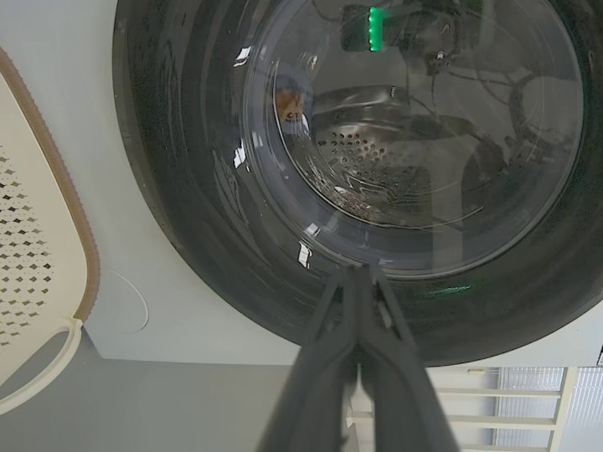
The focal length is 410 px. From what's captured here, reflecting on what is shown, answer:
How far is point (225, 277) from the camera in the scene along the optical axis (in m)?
0.40

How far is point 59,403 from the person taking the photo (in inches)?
21.80

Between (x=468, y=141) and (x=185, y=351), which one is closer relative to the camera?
(x=468, y=141)

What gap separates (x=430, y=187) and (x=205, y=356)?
0.35 meters

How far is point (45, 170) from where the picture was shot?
0.40m

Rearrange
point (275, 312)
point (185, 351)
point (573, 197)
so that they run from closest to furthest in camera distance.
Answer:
1. point (573, 197)
2. point (275, 312)
3. point (185, 351)

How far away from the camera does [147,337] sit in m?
0.55

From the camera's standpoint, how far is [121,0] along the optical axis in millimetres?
302

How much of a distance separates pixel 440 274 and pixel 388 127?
145 millimetres

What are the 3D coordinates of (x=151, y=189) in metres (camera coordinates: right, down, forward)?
(-0.128, -0.032, 0.373)

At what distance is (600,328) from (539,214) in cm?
15.4

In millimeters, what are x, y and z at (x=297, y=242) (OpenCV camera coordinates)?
(-3, 15, 402)

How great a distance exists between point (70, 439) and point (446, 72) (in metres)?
0.62

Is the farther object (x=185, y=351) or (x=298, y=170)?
(x=185, y=351)

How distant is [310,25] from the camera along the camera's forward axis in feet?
1.06

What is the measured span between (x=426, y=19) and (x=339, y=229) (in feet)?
0.68

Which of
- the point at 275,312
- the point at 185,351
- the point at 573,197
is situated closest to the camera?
the point at 573,197

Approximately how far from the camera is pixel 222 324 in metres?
0.50

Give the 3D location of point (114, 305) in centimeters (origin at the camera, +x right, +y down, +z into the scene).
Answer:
(-22.2, 9.4, 53.2)

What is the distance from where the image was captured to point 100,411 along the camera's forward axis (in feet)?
2.03

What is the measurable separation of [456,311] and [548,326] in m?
0.08

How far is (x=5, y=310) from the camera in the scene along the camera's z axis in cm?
42.6

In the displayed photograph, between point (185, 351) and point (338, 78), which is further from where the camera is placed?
point (185, 351)
